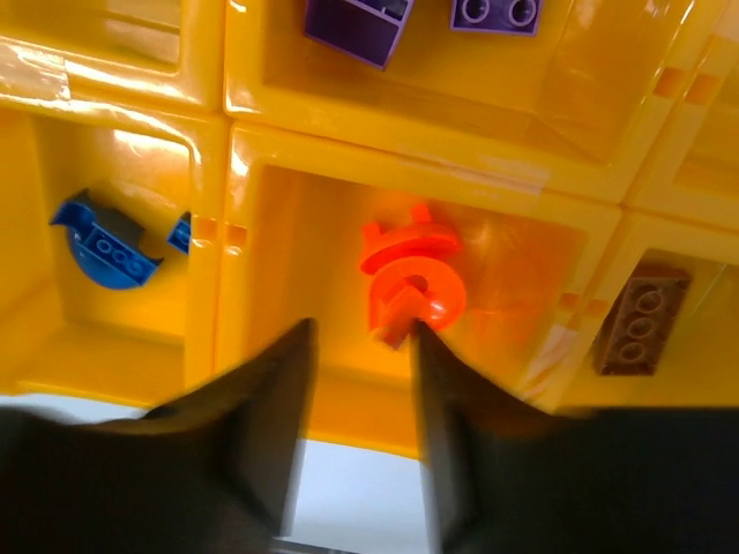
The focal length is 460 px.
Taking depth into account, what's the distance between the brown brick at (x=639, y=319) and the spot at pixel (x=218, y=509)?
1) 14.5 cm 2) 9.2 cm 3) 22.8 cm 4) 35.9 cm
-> 3
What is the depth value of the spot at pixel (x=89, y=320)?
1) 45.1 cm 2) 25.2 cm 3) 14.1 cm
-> 2
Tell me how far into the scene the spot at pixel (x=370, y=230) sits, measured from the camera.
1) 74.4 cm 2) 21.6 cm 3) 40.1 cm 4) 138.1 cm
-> 2
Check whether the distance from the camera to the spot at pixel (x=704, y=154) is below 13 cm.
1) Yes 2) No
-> 2
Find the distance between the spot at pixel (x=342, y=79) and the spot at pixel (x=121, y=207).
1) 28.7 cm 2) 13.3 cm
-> 2
